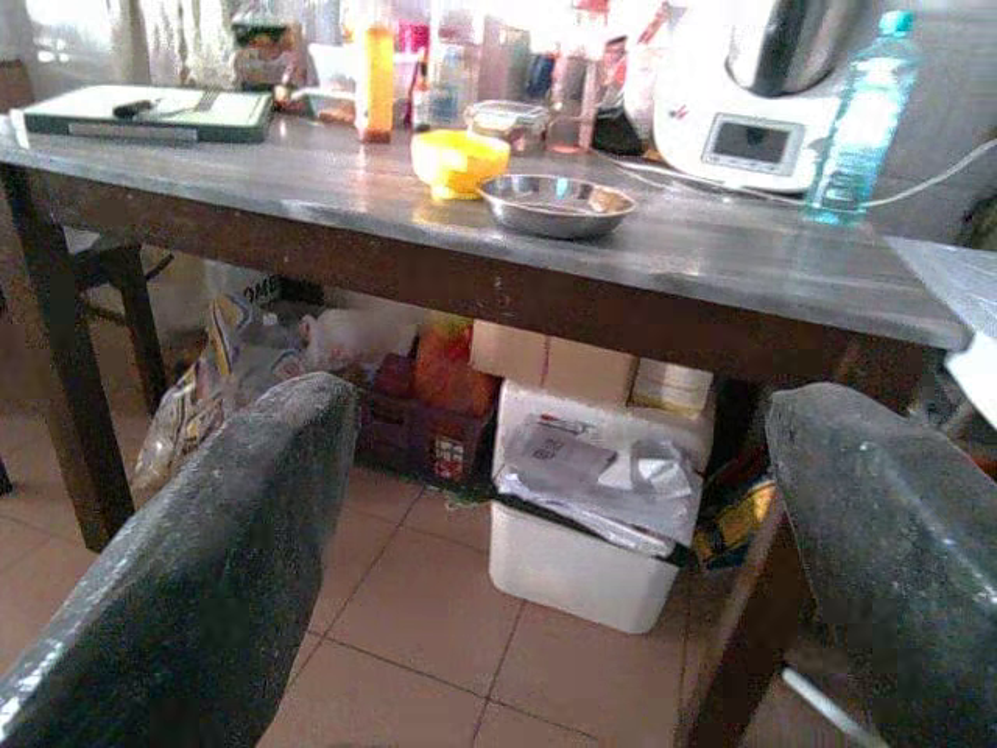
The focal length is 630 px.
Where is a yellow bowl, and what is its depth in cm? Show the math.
Location: (452, 159)
Edges: (413, 164), (507, 164)
Span in the image = 507 - 413 = 94 px
Real span ≈ 10.1 cm
Depth = focal length × real span / span in the image = 630 × 10.1 / 94 = 67.7 cm
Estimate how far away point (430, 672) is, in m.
0.987
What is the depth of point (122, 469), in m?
1.059
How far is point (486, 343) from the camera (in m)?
1.172
